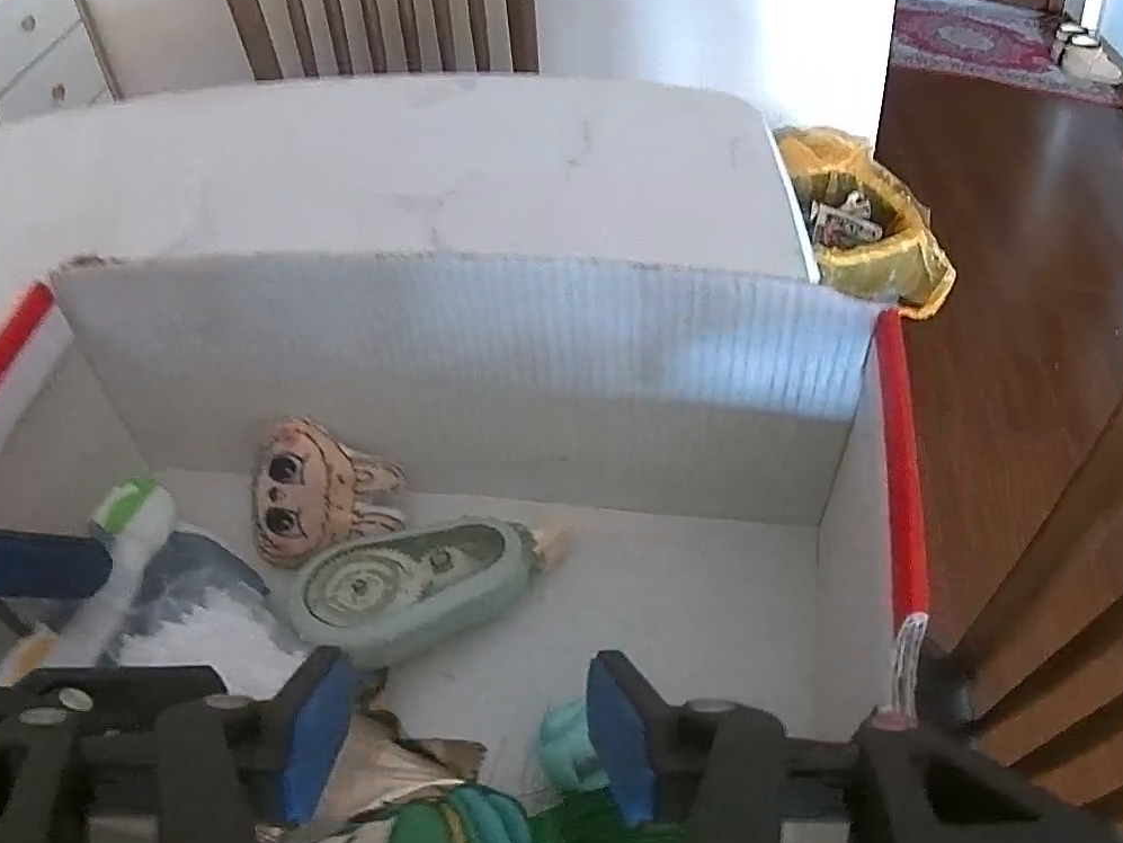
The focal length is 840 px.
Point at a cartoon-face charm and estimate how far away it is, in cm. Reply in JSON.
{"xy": [311, 486], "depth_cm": 28.8}
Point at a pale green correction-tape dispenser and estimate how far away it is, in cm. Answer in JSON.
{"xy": [411, 584], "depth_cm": 27.4}
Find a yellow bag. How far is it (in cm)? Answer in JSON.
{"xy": [863, 211], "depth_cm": 112.2}
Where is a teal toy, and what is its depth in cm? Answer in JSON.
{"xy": [563, 739], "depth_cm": 24.0}
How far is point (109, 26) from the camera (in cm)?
119.7
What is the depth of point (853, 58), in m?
1.065
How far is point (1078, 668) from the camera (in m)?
0.414
